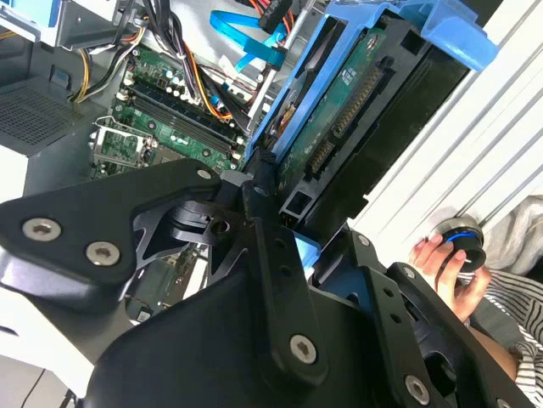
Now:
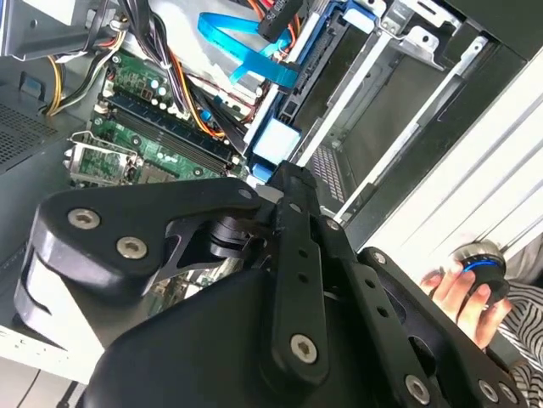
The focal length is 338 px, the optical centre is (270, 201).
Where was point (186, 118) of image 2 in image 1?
[196, 103]
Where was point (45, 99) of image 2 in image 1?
[72, 88]
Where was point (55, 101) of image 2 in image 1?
[82, 90]
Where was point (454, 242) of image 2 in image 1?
[437, 217]
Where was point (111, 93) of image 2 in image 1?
[131, 81]
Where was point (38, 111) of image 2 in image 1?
[67, 99]
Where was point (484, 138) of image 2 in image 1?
[459, 122]
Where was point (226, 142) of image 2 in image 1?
[231, 125]
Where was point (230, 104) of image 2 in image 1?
[234, 92]
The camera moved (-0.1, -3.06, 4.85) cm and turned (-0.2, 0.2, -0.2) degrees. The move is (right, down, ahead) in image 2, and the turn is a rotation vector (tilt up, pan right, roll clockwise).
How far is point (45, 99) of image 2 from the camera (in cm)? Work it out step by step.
Match in image 1: (72, 88)
Lens distortion: small
Corrected for the turn = (72, 88) rotated by (0.2, -0.2, 0.2) degrees = (71, 86)
Parallax in x = 71 - 45 = 26 px
Pixels from centre = 71 - 270 = -199 px
Depth = (focal length * move right - pixels from centre * move ahead) / parallax = (338 * (-0.1) - (-199) * 4.85) / 26 = (-33.8 - (-965.15)) / 26 = 931.35 / 26 = 35.8 cm
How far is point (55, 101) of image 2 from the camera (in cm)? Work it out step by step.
Match in image 1: (82, 90)
Lens distortion: small
Corrected for the turn = (82, 90) rotated by (0.2, -0.2, 0.2) degrees = (81, 88)
Parallax in x = 81 - 55 = 26 px
Pixels from centre = 81 - 270 = -189 px
Depth = (focal length * move right - pixels from centre * move ahead) / parallax = (338 * (-0.1) - (-189) * 4.85) / 26 = (-33.8 - (-916.65)) / 26 = 882.85 / 26 = 34.0 cm
